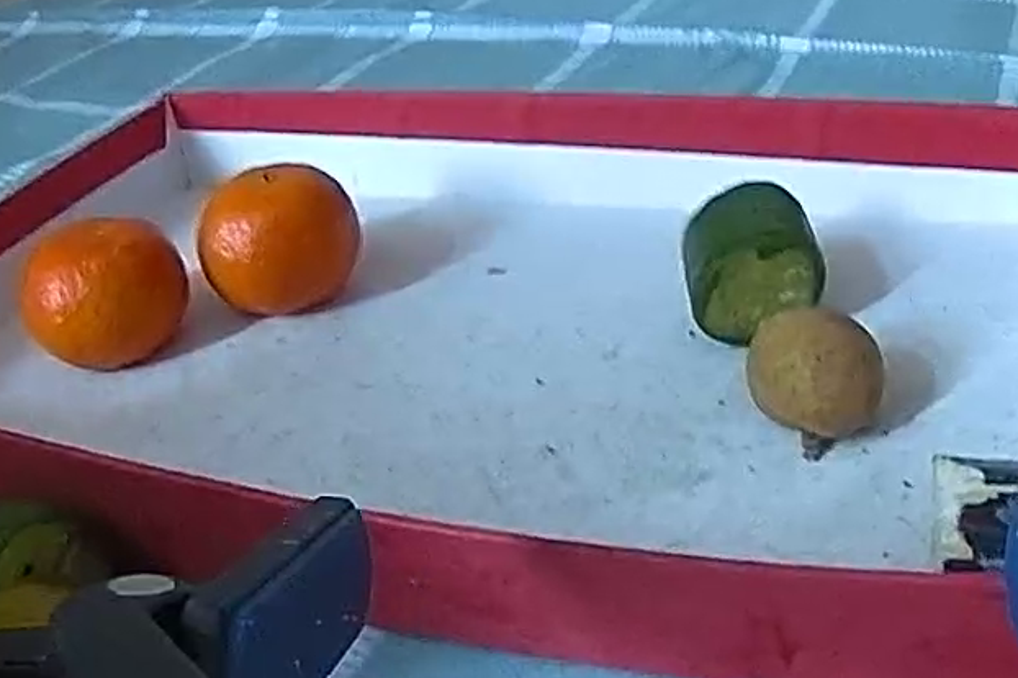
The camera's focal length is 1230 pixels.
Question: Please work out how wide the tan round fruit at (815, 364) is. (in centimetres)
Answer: about 3.0 centimetres

